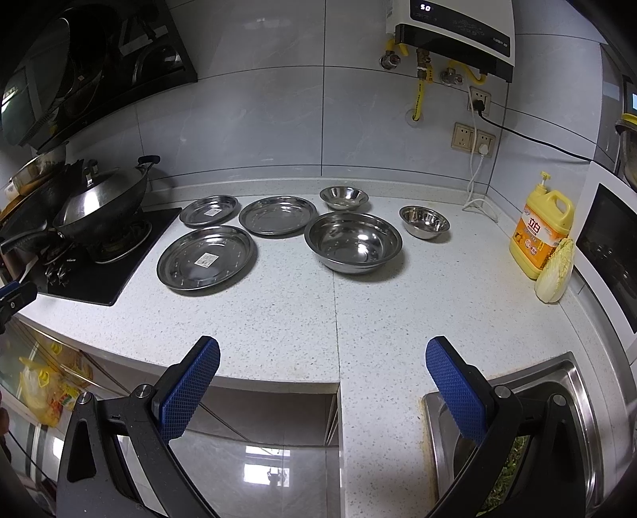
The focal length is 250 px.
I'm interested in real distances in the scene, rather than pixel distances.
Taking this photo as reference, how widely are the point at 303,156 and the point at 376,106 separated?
24.6cm

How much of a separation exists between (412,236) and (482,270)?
17.9cm

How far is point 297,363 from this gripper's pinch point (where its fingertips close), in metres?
0.186

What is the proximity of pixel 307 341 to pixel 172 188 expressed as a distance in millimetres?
659

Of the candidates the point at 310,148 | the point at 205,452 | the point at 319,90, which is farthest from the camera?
the point at 205,452

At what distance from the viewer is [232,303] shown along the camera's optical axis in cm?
36.5

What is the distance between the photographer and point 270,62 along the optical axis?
1.455 ft

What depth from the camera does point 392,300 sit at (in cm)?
37.8

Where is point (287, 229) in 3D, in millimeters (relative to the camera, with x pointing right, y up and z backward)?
(-69, 80, -507)

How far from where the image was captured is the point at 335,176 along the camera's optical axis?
2.173ft

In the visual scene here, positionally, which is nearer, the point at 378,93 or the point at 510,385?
the point at 510,385

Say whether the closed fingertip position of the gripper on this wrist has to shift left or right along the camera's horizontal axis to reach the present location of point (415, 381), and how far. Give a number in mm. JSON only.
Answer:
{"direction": "right", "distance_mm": 120}

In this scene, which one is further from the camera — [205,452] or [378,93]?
[205,452]

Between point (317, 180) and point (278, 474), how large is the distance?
106.1 cm

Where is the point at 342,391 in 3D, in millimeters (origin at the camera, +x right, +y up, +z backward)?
(25, -147, -263)

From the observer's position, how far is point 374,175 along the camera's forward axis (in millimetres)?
661

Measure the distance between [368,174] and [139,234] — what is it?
65.2 cm

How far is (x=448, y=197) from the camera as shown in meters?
0.679

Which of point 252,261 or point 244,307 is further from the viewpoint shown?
point 252,261

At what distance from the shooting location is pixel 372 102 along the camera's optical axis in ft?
1.713

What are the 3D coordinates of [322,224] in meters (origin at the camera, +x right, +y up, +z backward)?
(0.003, 0.084, -0.473)

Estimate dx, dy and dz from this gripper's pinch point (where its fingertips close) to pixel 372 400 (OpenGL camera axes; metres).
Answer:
(0.060, -0.120, -0.125)

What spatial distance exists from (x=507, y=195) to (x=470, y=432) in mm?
780

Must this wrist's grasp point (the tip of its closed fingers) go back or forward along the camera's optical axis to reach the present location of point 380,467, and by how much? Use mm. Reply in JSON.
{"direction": "forward", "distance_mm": 60}

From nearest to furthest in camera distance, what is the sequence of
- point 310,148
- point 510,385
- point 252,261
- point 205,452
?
point 510,385, point 252,261, point 310,148, point 205,452

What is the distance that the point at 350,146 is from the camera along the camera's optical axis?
60.7 cm

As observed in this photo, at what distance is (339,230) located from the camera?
48.4cm
